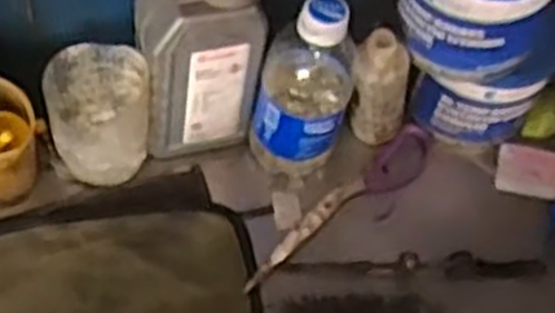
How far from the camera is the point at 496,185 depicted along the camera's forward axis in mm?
733

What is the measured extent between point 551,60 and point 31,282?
1.328 ft

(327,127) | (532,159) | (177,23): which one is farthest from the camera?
(532,159)

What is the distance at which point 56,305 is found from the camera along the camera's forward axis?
610mm

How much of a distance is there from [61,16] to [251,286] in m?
0.230

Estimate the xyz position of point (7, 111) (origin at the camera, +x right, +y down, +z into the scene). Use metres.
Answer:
(-0.186, -0.031, 0.626)

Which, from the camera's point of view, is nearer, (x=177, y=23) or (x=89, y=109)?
(x=177, y=23)

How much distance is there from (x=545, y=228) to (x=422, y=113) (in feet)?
0.408

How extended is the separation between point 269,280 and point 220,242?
44mm

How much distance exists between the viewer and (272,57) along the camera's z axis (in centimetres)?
63.0

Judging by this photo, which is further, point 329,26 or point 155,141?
point 155,141

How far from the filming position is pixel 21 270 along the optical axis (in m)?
0.624

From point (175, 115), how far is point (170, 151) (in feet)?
0.170

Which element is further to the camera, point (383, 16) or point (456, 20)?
point (383, 16)

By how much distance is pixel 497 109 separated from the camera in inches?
27.27

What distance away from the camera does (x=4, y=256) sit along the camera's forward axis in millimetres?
630

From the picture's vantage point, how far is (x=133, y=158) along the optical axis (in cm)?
65.9

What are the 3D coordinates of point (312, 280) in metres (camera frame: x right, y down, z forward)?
(0.024, 0.087, 0.658)

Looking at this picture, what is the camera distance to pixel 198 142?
27.62 inches

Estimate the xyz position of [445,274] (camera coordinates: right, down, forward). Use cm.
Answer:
(12.0, 8.5, 68.4)

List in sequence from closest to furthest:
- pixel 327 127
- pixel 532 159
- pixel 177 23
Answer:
pixel 177 23
pixel 327 127
pixel 532 159

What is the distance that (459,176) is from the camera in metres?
0.753

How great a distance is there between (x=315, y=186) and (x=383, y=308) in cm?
11.8
